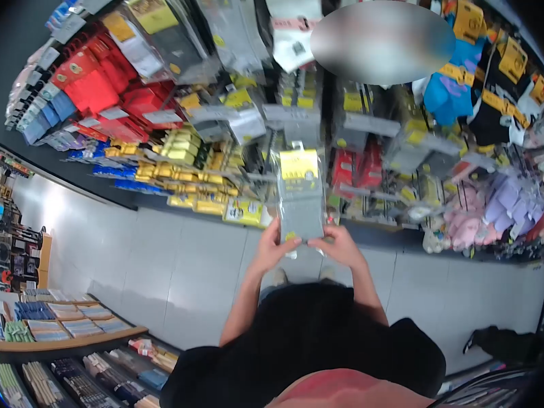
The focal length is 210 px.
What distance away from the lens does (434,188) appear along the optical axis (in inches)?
23.93

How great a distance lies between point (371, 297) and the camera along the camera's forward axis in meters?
0.405

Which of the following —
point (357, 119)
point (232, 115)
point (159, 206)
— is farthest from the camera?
point (159, 206)

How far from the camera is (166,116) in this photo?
0.403 metres

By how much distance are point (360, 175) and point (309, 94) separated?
1.431 ft

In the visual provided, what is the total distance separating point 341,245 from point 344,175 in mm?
463

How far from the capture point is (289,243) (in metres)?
0.430

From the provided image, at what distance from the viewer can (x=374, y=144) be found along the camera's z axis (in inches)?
27.89

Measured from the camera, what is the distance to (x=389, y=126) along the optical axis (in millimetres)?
318

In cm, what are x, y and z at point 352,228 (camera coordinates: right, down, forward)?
(64.2, 19.0, 157.6)

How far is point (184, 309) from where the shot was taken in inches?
55.89

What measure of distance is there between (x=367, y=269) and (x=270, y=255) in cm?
22.1

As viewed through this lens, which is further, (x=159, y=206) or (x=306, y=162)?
(x=159, y=206)

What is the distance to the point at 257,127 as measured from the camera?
594mm

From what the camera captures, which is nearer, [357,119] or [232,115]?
[357,119]

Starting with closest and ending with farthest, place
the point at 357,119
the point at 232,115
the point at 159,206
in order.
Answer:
the point at 357,119
the point at 232,115
the point at 159,206

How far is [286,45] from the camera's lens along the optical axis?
0.246 metres

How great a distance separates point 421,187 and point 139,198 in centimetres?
223.4

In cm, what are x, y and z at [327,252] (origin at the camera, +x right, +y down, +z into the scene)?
(11.9, 10.3, 42.7)

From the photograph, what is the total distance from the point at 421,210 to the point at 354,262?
1.959 feet

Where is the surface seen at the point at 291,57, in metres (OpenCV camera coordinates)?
(0.032, -0.221, 0.258)

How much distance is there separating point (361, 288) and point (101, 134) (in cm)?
114.7
